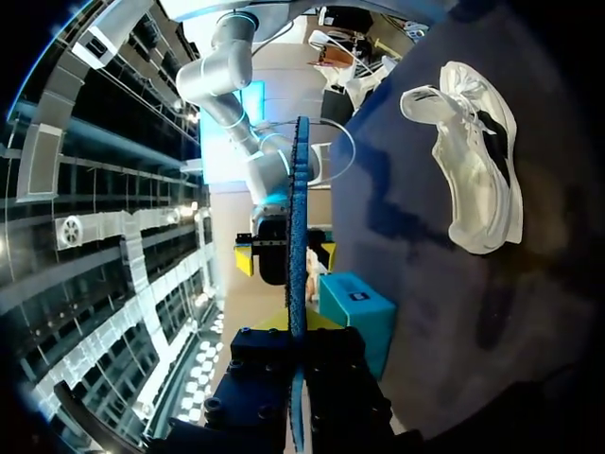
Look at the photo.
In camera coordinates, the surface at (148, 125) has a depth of 365 cm.
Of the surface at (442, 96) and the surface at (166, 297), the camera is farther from the surface at (166, 297).
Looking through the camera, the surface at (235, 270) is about 265 cm away.
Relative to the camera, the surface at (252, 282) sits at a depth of 272 cm.
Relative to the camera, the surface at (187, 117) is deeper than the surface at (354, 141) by 442 cm.
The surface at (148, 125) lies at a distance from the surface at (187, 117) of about 179 cm.
